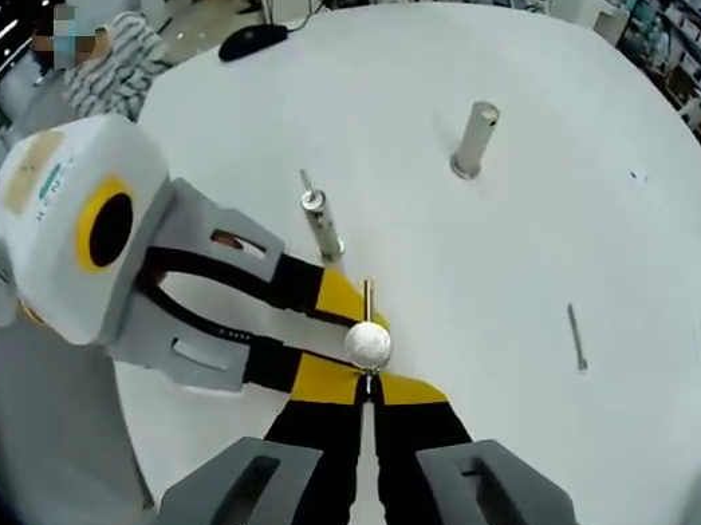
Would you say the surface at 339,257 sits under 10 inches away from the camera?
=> yep
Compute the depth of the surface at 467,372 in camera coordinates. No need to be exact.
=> about 6 inches
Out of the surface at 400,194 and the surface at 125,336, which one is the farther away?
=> the surface at 400,194
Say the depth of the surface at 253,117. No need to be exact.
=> about 10 inches
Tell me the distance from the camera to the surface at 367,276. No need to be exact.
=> about 7 inches
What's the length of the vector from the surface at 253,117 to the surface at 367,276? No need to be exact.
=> about 8 inches
